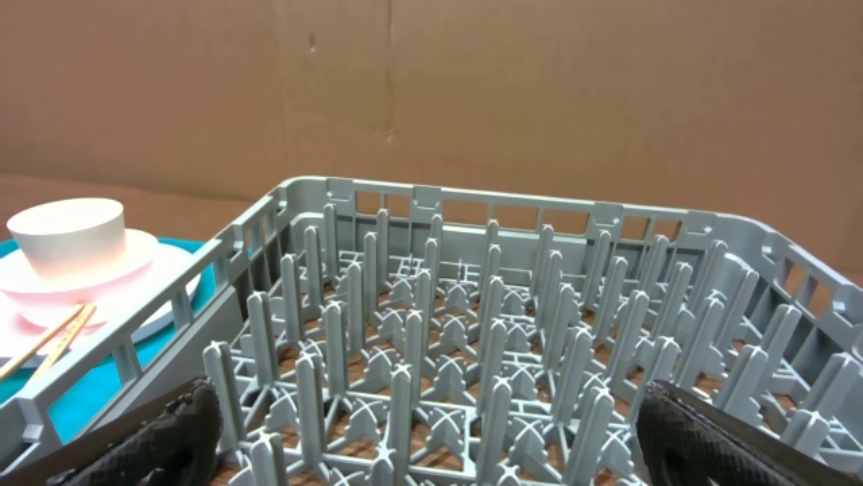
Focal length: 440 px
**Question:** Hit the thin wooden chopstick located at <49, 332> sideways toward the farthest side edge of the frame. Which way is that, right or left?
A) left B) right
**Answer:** B

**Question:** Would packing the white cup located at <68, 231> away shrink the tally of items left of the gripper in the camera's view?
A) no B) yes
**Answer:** B

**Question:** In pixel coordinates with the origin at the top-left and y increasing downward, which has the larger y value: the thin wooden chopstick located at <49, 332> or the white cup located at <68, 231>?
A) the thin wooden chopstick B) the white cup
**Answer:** A

